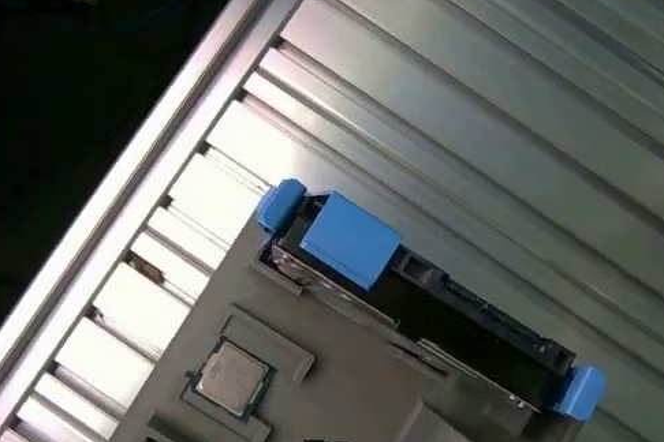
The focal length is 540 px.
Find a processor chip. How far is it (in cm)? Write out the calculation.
Position in the image: (231, 379)
Opposite edges: (207, 363), (258, 394)
Size in pixels = √((258 − 207)² + (394 − 363)²) = 60 px
Physical size ≈ 3.4 cm
Depth = focal length × physical size ÷ size in pixels = 540 × 3.4 ÷ 60 = 30.6 cm
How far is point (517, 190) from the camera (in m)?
0.33
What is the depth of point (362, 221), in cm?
16.7
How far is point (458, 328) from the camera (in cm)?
17.1
